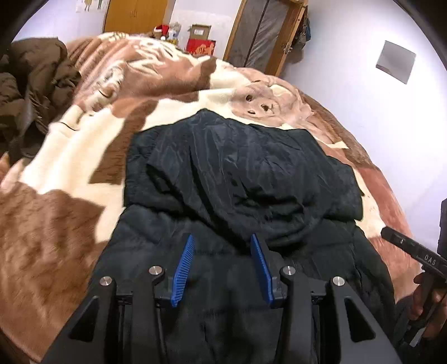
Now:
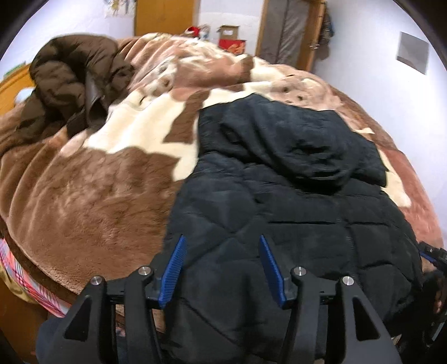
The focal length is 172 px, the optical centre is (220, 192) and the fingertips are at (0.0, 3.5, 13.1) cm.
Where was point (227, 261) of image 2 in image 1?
out of view
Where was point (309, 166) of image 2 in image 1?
[265, 228]
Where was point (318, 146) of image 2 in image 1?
[280, 196]
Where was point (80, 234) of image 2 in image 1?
[21, 304]
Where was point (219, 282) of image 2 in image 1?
out of view
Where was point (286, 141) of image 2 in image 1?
[235, 189]
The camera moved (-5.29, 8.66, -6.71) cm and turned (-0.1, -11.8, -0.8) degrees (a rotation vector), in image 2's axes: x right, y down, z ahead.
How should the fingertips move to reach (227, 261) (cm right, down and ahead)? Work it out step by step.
Match in image 1: out of view, so can't triangulate
Estimated depth ≈ 14.6 cm
Right of the camera ≈ 0.6 cm
Down from the camera ≈ 6.3 cm
From the fingertips = (right, down, depth) − fingertips = (0.6, 6.3, 14.6) − (0.0, 3.5, 13.1) = (0.6, 2.8, 1.5) cm
Between the fingers? no
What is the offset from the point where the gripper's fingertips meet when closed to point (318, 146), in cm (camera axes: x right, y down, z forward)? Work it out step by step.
Match in image 1: (280, 196)
Lens distortion: too large to triangulate
Estimated depth ≈ 25.8 cm
Right of the camera ≈ 17.2 cm
Down from the camera ≈ -8.1 cm
From the fingertips = (right, down, depth) − fingertips = (17.2, -8.1, 25.8) − (0.0, 3.5, 13.1) = (17.2, -11.6, 12.7) cm
Between the fingers? no
